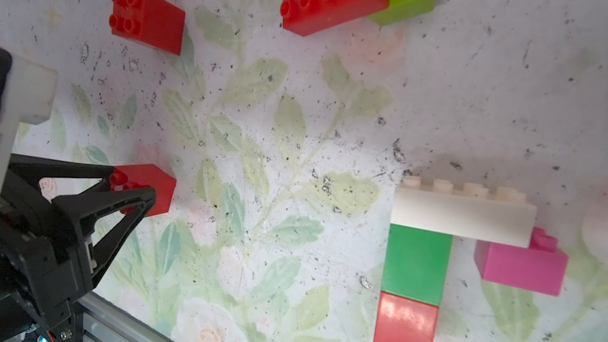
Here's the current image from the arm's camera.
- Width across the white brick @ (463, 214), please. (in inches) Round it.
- Maybe 1 in.
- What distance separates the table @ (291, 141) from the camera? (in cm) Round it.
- Estimated at 22 cm.
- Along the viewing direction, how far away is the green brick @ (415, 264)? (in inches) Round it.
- Depth: 6 in.
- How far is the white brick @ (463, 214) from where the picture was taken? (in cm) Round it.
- Looks like 15 cm.
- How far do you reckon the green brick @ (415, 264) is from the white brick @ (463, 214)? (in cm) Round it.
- Estimated: 3 cm.
